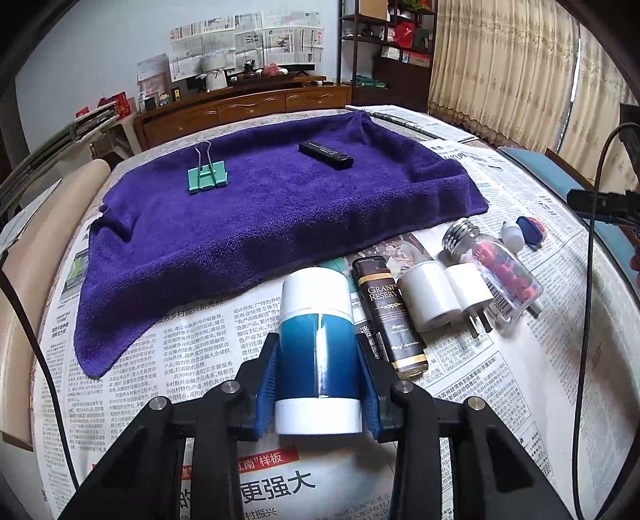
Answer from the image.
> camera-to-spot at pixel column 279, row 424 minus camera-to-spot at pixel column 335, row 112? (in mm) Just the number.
-368
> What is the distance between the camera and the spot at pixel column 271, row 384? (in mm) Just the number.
88
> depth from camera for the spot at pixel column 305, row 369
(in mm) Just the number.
87
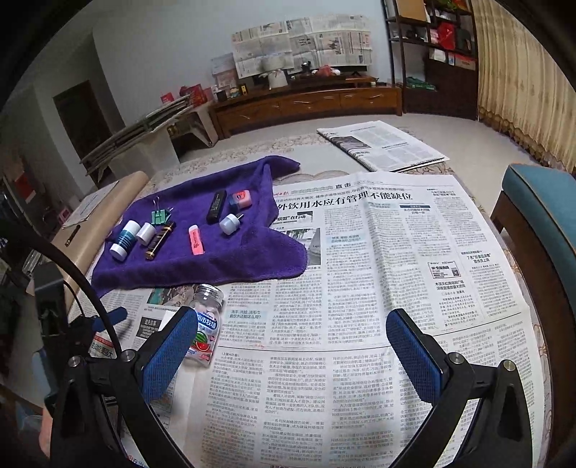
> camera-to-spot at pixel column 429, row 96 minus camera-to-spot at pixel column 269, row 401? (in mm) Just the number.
1357
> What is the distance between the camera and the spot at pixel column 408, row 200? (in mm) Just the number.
285
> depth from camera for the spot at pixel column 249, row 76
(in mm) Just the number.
1597
